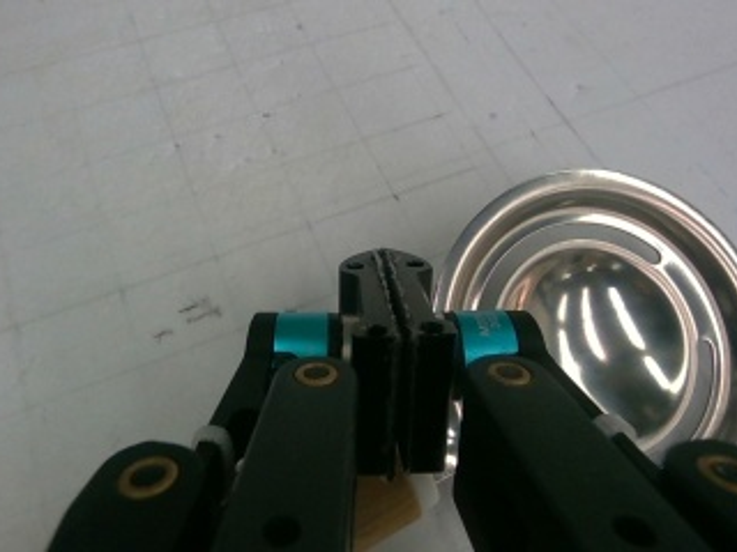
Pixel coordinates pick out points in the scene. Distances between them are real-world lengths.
The spot at pixel column 201, row 185 lies at a distance from the spot at pixel column 646, row 403 of about 11 centimeters.
Along the camera's viewing axis, the shiny metal bowl near column 613, row 323 is 11 centimeters out.
The camera sees the spot at pixel column 201, row 185 at a depth of 13 centimeters.
